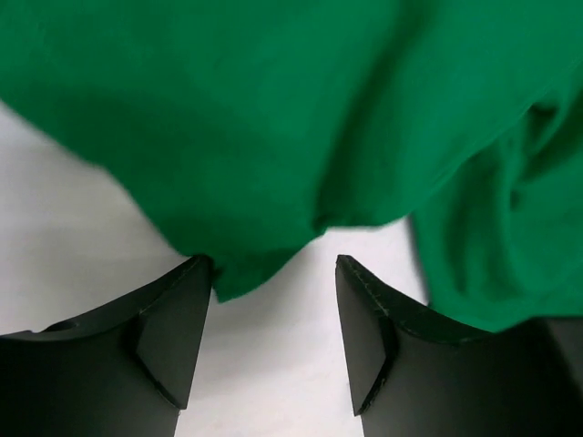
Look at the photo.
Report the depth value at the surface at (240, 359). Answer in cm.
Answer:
17.5 centimetres, roughly.
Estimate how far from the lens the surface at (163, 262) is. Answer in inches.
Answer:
Somewhere near 5.5 inches.
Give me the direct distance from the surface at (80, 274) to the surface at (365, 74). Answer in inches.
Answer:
~5.1 inches
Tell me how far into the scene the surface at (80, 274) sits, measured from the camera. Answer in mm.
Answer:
Its depth is about 130 millimetres.
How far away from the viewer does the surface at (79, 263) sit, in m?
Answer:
The camera is 0.128 metres from the surface at (79, 263).
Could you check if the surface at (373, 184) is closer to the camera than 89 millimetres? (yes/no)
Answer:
No
